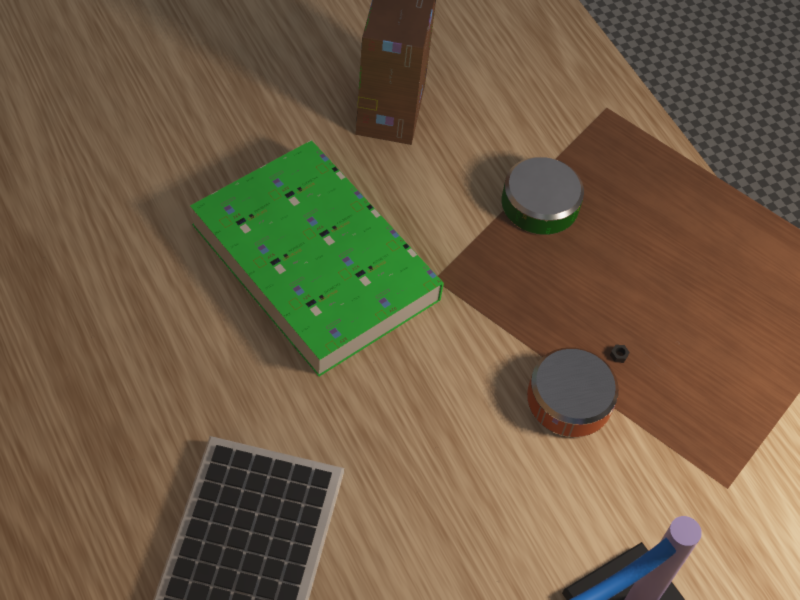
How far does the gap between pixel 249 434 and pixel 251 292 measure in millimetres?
160

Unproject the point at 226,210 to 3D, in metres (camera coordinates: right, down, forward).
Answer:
(-0.178, -0.092, 1.342)

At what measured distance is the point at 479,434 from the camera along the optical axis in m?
1.260

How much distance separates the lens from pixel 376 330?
129.6 cm

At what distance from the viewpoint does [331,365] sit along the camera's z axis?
1286 millimetres

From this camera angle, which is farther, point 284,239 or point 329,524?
point 284,239

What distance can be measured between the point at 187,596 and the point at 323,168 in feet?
1.569

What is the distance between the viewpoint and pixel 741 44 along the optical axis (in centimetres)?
284.7

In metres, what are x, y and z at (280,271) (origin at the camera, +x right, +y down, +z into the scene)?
(-0.119, -0.028, 1.306)

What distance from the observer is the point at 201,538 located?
3.819 feet

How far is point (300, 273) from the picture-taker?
1.306 meters

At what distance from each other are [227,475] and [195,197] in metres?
0.336

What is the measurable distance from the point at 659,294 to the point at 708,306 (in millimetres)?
52

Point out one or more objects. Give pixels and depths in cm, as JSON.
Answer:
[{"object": "box", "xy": [393, 68], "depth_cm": 135.4}]

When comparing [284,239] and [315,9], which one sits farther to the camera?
[315,9]

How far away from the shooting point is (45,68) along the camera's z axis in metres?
1.472

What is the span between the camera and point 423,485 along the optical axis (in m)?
1.226

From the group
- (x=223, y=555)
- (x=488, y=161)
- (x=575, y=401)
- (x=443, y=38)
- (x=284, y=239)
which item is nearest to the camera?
(x=223, y=555)
